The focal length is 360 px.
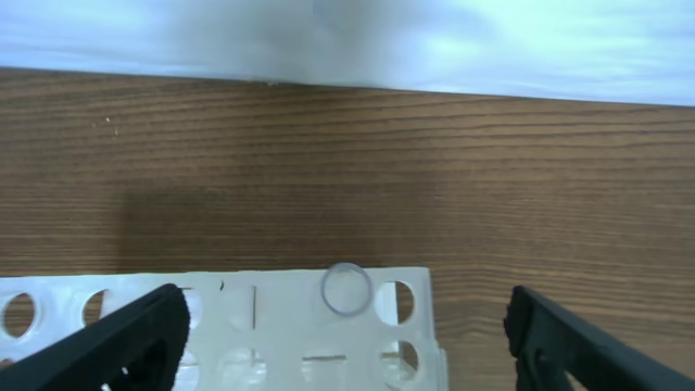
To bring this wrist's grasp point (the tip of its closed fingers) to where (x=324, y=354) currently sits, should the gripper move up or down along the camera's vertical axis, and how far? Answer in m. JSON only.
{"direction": "down", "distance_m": 0.034}

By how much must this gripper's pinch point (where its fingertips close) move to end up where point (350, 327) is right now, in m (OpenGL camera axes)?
(0.002, -0.024, -0.050)

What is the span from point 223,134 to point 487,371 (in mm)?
246

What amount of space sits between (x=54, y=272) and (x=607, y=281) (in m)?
0.378

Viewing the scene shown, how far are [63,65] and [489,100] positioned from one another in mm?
328

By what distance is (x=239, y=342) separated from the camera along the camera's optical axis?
0.475 ft

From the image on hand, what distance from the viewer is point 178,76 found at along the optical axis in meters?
0.273

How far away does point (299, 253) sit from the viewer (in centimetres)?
24.3

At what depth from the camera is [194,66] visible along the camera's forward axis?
0.861 feet

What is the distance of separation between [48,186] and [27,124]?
5.2 centimetres

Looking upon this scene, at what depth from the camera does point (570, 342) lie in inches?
2.79

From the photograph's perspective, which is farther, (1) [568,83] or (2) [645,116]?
(2) [645,116]

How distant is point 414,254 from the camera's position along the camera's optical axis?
0.816ft

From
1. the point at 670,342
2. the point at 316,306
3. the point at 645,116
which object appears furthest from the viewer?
the point at 645,116

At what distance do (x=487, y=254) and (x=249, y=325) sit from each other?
177 millimetres

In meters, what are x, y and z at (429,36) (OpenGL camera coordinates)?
(0.054, 0.106, -0.230)

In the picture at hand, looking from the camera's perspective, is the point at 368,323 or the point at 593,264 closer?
the point at 368,323

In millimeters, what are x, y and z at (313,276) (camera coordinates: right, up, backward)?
(-14, -33, -151)

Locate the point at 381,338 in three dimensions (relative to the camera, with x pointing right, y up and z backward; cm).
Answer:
(1.5, -5.9, -15.0)

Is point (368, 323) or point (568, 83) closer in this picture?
point (368, 323)

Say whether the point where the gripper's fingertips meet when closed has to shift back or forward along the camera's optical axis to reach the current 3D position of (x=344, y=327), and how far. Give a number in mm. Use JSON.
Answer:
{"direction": "forward", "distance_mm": 50}

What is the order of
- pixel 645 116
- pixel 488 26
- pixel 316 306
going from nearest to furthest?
pixel 316 306 < pixel 488 26 < pixel 645 116

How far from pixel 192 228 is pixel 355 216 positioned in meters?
0.112

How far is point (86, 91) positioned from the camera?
26.4 centimetres

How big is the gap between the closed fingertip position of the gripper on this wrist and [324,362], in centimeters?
6.1

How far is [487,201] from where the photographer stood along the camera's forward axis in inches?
10.36

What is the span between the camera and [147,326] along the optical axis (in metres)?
0.080
